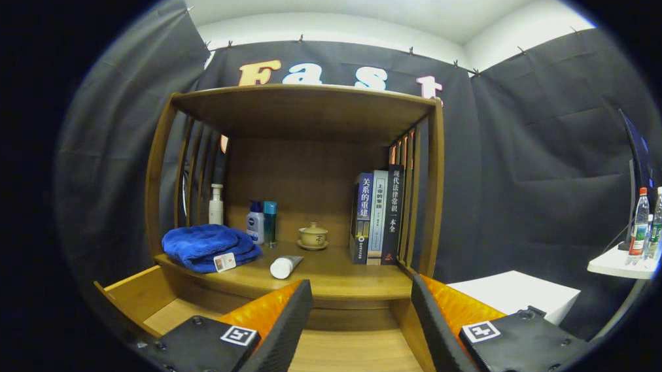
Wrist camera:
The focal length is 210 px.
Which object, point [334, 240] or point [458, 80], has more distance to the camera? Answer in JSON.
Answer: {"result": "point [458, 80]"}
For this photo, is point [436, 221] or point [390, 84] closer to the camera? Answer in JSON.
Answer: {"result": "point [436, 221]"}
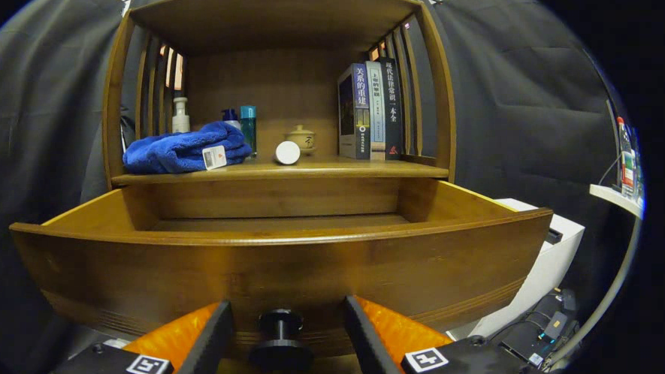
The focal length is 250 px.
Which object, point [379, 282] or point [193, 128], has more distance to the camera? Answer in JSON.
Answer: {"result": "point [193, 128]"}
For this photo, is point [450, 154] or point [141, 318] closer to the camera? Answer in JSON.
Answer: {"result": "point [141, 318]"}
